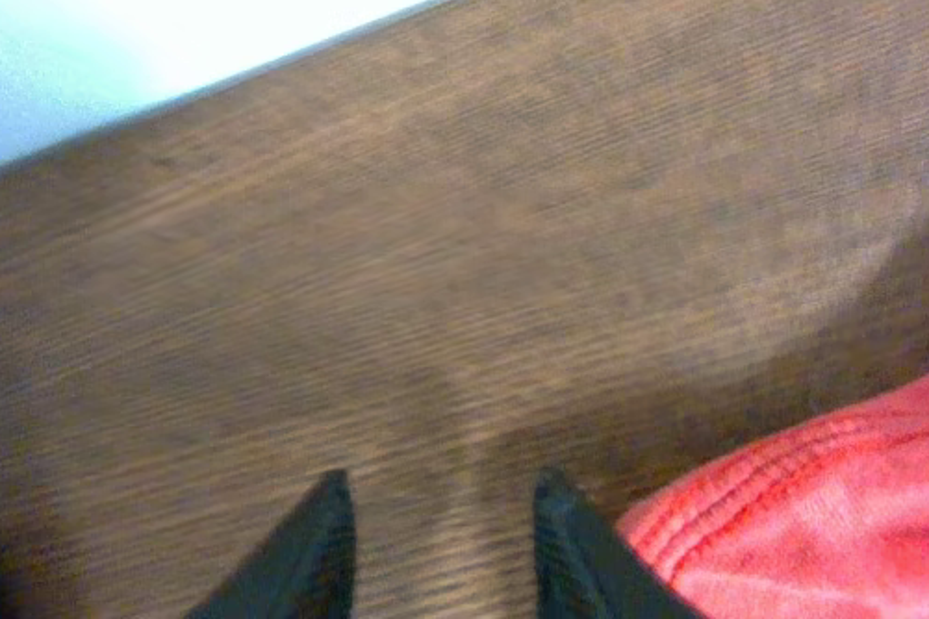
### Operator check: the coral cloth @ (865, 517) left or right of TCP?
right

